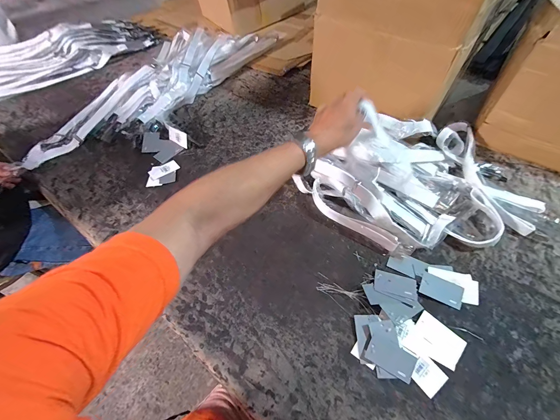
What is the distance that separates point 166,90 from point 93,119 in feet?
0.736

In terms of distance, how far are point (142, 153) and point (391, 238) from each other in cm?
65.2

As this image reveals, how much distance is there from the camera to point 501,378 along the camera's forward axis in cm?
37.9

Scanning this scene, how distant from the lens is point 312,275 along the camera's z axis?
478 mm

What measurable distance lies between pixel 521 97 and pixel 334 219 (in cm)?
49.9

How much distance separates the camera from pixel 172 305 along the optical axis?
0.463 m

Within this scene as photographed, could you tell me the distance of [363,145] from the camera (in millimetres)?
554

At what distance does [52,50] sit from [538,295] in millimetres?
1602

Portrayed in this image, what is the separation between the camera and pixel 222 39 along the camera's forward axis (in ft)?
3.050

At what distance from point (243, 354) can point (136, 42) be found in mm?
1293

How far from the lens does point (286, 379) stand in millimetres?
390

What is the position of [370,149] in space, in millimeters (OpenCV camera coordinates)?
(198, -134, 557)

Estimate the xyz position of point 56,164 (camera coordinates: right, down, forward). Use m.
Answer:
(-0.604, -0.122, 0.683)

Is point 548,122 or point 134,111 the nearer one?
point 548,122

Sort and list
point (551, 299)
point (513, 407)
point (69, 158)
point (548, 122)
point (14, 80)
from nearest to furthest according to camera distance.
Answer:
point (513, 407), point (551, 299), point (548, 122), point (69, 158), point (14, 80)

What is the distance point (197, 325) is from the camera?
0.443m

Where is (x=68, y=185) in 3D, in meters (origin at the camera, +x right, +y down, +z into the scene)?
(-0.537, -0.063, 0.641)

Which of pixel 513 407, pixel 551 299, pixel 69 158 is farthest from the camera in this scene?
pixel 69 158

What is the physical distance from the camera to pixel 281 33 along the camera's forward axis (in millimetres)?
1024

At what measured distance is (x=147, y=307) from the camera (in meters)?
0.215

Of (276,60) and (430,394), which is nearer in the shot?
(430,394)

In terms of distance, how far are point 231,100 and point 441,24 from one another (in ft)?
1.944

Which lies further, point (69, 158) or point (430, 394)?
point (69, 158)
